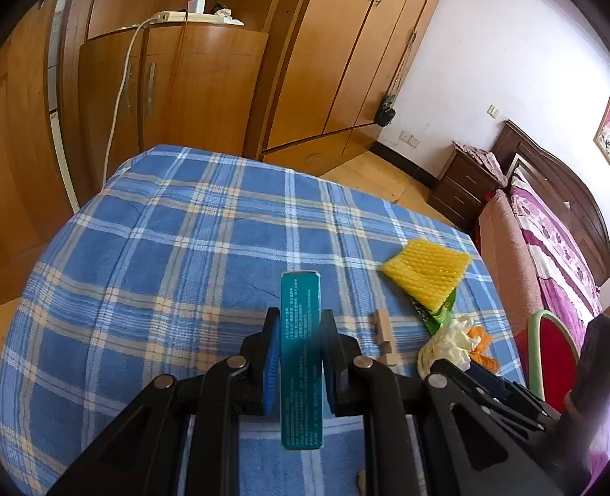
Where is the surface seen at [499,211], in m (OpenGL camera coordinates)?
(1.220, 0.235, -1.161)

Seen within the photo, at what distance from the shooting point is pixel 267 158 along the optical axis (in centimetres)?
81.5

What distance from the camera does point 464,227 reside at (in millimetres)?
1628

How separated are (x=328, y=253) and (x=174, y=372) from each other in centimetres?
17.6

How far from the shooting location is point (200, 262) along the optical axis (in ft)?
0.634

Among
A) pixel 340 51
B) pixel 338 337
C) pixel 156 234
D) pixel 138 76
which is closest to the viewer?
pixel 338 337

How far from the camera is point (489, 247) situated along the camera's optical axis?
1089 millimetres

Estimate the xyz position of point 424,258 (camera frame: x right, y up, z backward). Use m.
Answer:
(0.131, -0.011, -0.245)

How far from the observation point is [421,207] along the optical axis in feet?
5.413

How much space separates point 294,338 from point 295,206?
197mm

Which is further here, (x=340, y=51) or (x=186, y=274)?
(x=340, y=51)

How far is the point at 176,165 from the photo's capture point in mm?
269

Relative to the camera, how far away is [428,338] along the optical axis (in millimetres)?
209

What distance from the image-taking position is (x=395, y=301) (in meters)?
0.228

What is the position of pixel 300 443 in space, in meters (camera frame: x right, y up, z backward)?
(-0.002, -0.086, -0.082)

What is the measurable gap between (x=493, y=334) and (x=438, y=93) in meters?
2.041

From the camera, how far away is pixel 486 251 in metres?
1.116

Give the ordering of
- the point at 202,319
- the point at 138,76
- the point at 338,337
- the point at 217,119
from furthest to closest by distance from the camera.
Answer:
the point at 217,119 > the point at 138,76 > the point at 202,319 > the point at 338,337

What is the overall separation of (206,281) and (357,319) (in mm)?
131

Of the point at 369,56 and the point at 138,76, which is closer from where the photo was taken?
the point at 138,76

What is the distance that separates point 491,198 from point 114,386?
1.977 meters

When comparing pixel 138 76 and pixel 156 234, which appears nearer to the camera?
pixel 156 234

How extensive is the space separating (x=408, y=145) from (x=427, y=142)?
180mm
